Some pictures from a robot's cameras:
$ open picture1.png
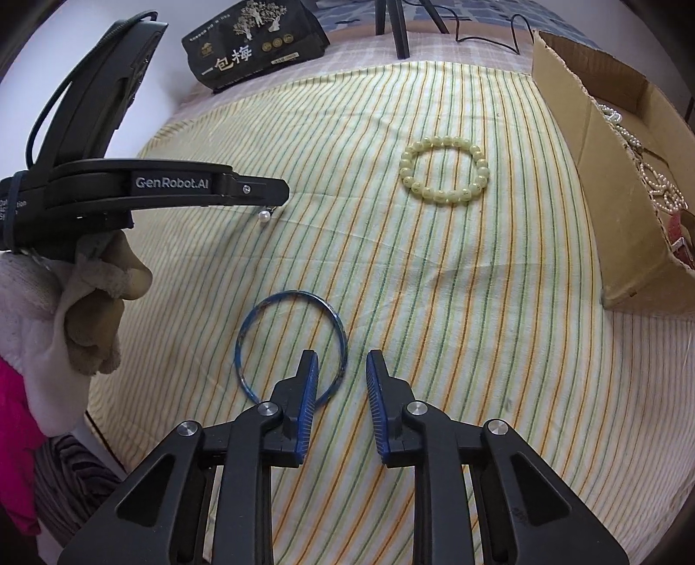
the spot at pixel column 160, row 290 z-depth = 8 inches.
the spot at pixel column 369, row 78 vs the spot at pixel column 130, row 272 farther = The spot at pixel column 369, row 78.
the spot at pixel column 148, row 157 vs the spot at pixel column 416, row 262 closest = The spot at pixel column 416, row 262.
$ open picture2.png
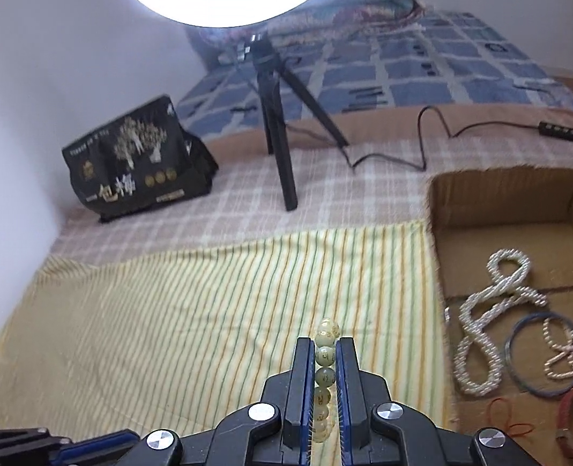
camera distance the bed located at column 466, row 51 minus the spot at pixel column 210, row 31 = -10 inches.
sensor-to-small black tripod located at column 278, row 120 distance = 14 inches.
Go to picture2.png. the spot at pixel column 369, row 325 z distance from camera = 10 inches.
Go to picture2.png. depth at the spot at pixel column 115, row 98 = 28 inches.
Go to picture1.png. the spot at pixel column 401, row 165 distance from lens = 6 inches.
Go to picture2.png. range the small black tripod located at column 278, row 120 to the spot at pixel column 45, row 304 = 17 inches.
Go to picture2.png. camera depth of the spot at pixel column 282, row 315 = 11 inches.
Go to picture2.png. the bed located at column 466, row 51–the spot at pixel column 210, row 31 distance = 31 inches.
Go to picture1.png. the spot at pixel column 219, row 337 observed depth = 6 inches.
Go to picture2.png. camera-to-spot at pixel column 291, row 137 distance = 19 inches.
